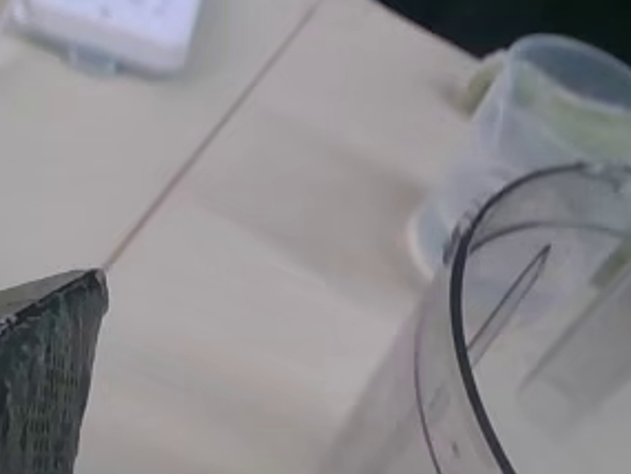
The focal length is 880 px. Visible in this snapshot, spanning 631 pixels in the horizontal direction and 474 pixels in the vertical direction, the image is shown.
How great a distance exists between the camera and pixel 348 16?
547 millimetres

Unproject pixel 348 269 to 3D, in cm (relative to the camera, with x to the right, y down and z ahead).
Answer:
(1.5, 1.5, 40.0)

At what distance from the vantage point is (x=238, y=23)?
0.49 m

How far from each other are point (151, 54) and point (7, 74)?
6.8cm

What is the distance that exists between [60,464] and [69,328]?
13mm

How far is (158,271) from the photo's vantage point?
359 mm

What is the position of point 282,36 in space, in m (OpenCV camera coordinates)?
(-0.019, -0.115, 0.502)

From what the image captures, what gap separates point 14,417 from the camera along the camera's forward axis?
70 mm

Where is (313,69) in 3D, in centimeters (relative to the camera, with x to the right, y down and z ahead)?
(-0.1, -9.4, 49.2)

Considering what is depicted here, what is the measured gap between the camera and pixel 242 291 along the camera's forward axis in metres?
0.37

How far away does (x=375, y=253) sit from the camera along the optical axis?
0.41m

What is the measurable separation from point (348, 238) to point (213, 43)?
5.50 inches

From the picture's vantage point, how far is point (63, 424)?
84 mm

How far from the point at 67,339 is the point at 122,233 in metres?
0.29

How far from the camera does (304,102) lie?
1.540ft

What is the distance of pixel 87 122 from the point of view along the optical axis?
1.308 ft
